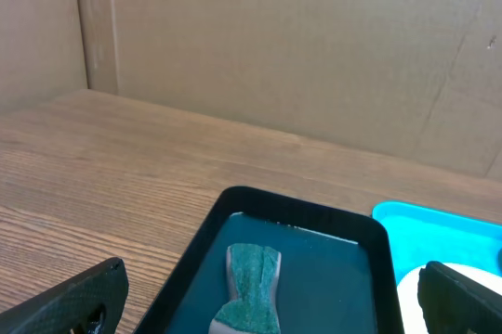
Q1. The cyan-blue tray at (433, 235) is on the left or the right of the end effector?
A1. Right.

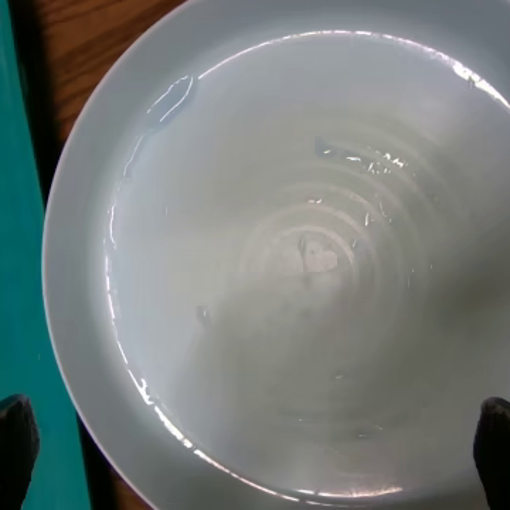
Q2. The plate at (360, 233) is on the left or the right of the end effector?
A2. Right.

